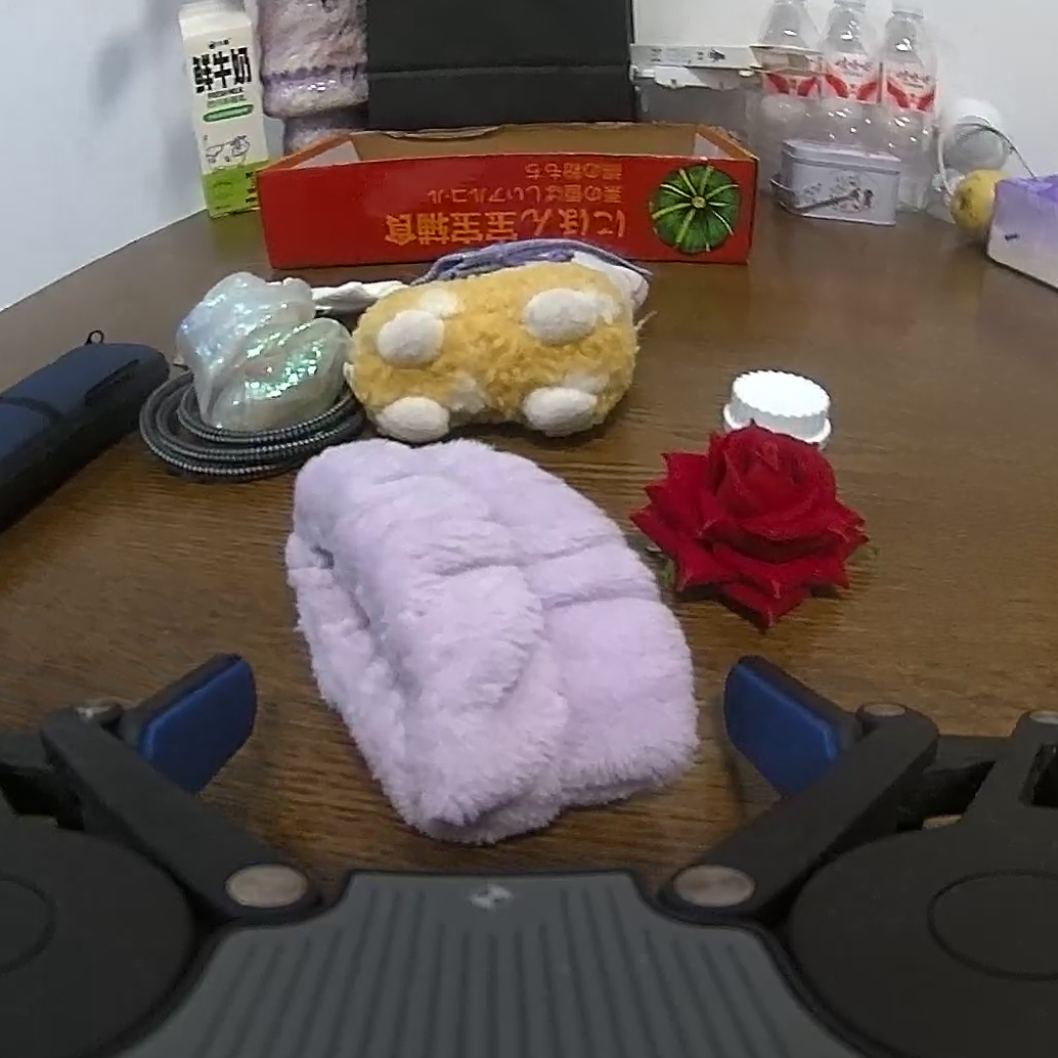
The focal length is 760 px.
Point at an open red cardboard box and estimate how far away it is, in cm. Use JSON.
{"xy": [509, 207], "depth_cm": 45.7}
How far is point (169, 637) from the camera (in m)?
0.194
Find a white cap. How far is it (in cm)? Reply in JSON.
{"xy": [782, 406], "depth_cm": 25.7}
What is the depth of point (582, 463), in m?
0.262
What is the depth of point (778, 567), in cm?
18.5
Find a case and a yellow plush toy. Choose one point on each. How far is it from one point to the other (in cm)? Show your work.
Case: at (17, 447), depth ~ 24.5 cm
Yellow plush toy: at (493, 355), depth ~ 25.2 cm
Gap in the image plane ~ 18.1 cm
Depth gap = 25.2 - 24.5 = 0.7 cm
Total distance = sqrt(gap in the image plane**2 + depth gap**2) = sqrt(18.1**2 + 0.7**2) = 18.1 cm
